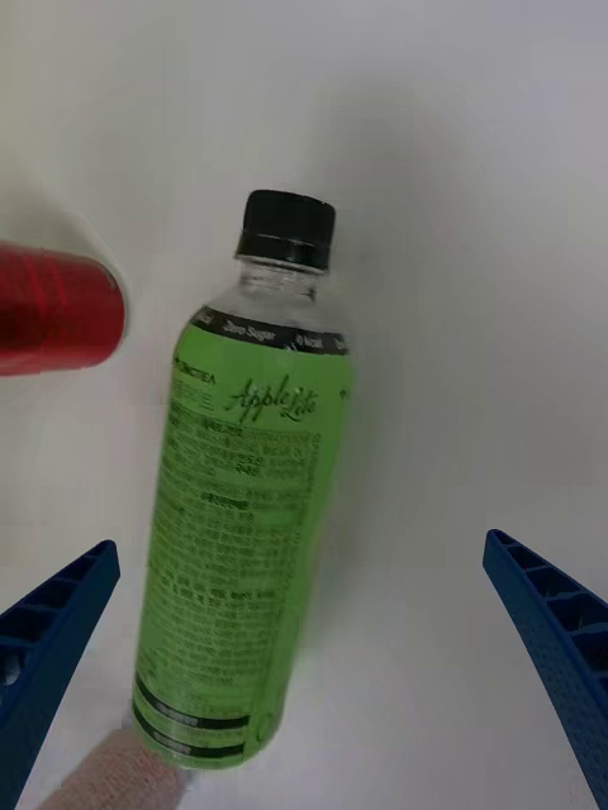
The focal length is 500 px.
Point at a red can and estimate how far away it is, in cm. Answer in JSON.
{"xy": [57, 309], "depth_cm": 19.3}
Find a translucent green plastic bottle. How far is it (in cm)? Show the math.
Position in the image: (247, 532)
Edge pixels: (210, 767), (284, 194)
Apparent span = √((284 - 210)² + (767 - 194)²) = 578 px
True span ≈ 20.0 cm
Distance from the camera = focal length · true span / apparent span = 500 · 20.0 / 578 = 17.3 cm
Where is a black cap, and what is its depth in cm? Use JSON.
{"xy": [290, 227], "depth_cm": 15.6}
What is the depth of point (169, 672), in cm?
17.3
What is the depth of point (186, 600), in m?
0.17
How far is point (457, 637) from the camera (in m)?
0.20
